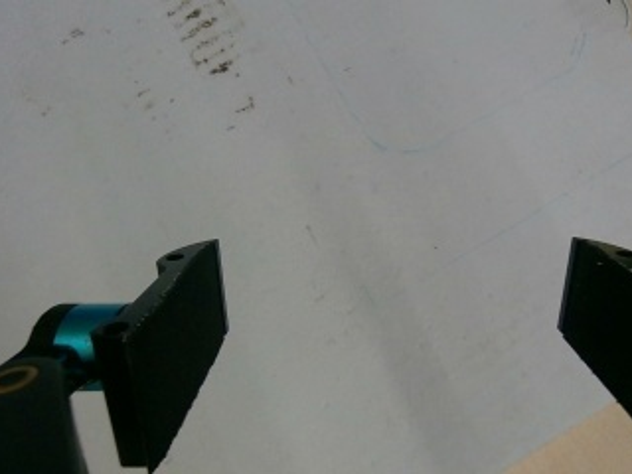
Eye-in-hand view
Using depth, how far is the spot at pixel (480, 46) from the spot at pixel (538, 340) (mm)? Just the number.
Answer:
198
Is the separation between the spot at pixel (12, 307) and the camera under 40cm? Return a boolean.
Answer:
True
